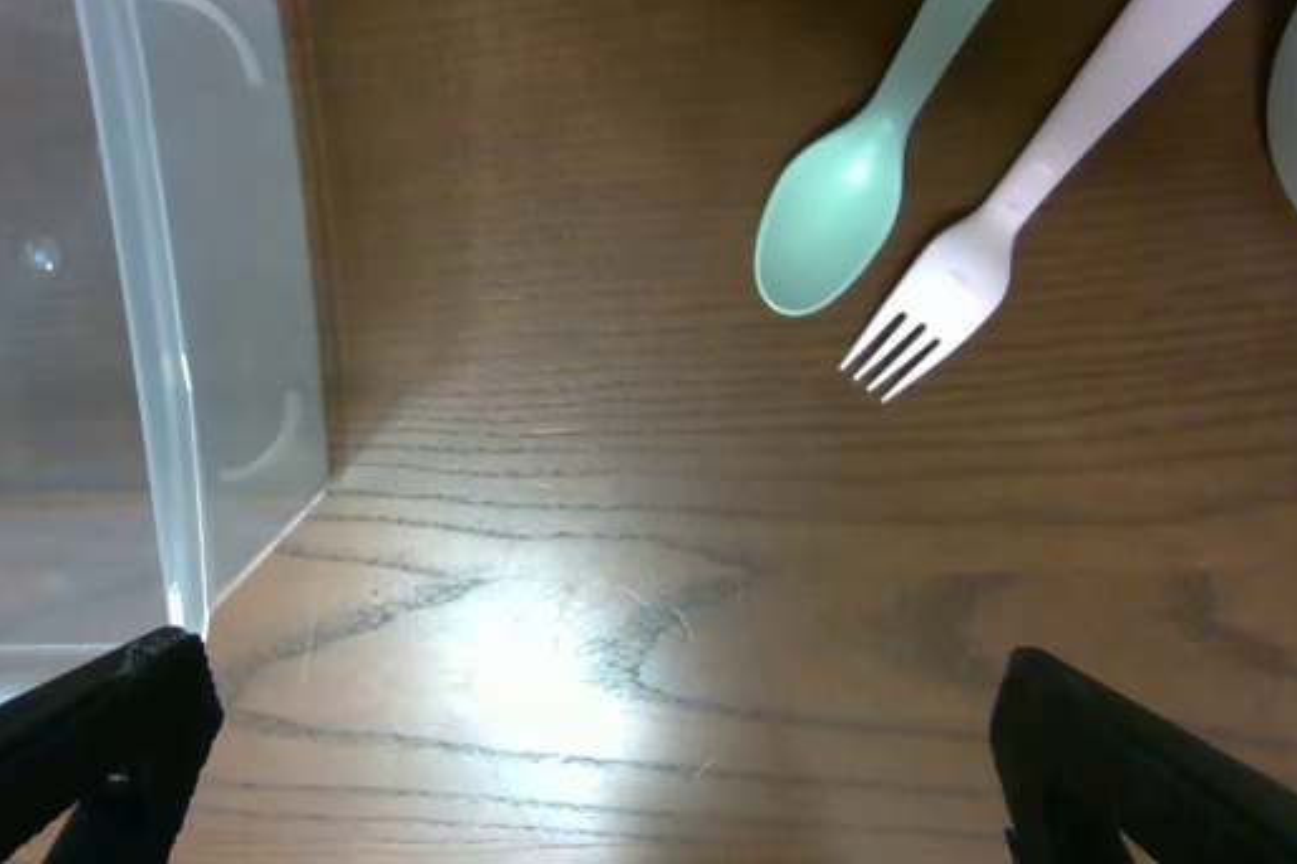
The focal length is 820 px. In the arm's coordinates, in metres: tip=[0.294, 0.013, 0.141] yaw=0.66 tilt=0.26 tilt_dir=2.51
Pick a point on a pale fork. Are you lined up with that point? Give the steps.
Pale fork: pixel (948, 293)
Spot straight below the gripper: (632, 432)
Error right in the image ≈ 0.086 m
Error up in the image ≈ 0.044 m
Image right, in the arm's axes = (cos(yaw), sin(yaw)) = (cos(0.66), sin(0.66)) = (0.790, 0.613)
Image up, in the arm's axes = (-sin(yaw), cos(yaw)) = (-0.613, 0.790)
Move = error right · image right + error up · image up = 0.086 · (0.790, 0.613) + 0.044 · (-0.613, 0.790) = (0.041, 0.087) m
New position = tip + move = (0.294, 0.013) + (0.041, 0.087) = (0.335, 0.100) m
Distance to move = √(0.041² + 0.087²) = 0.096 m
Lined up (within 0.02 m)? 0.096 ≥ 0.02, so no
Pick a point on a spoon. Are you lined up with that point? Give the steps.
Spoon: pixel (837, 192)
Spot straight below the gripper: (632, 432)
Error right in the image ≈ 0.055 m
Error up in the image ≈ 0.070 m
Image right, in the arm's axes = (cos(yaw), sin(yaw)) = (cos(0.66), sin(0.66)) = (0.790, 0.613)
Image up, in the arm's axes = (-sin(yaw), cos(yaw)) = (-0.613, 0.790)
Move = error right · image right + error up · image up = 0.055 · (0.790, 0.613) + 0.070 · (-0.613, 0.790) = (0.001, 0.089) m
New position = tip + move = (0.294, 0.013) + (0.001, 0.089) = (0.295, 0.102) m
Distance to move = √(0.001² + 0.089²) = 0.089 m
Lined up (within 0.02 m)? 0.089 ≥ 0.02, so no
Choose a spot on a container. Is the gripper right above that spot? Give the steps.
Container: pixel (59, 406)
Spot straight below the gripper: (632, 432)
Error right in the image ≈ -0.184 m
Error up in the image ≈ 0.003 m
Image right, in the arm's axes = (cos(yaw), sin(yaw)) = (cos(0.66), sin(0.66)) = (0.790, 0.613)
Image up, in the arm's axes = (-sin(yaw), cos(yaw)) = (-0.613, 0.790)
Move = error right · image right + error up · image up = -0.184 · (0.790, 0.613) + 0.003 · (-0.613, 0.790) = (-0.147, -0.110) m
New position = tip + move = (0.294, 0.013) + (-0.147, -0.110) = (0.147, -0.097) m
Distance to move = √((-0.147)² + (-0.110)²) = 0.184 m
Lined up (within 0.02 m)? 0.184 ≥ 0.02, so no
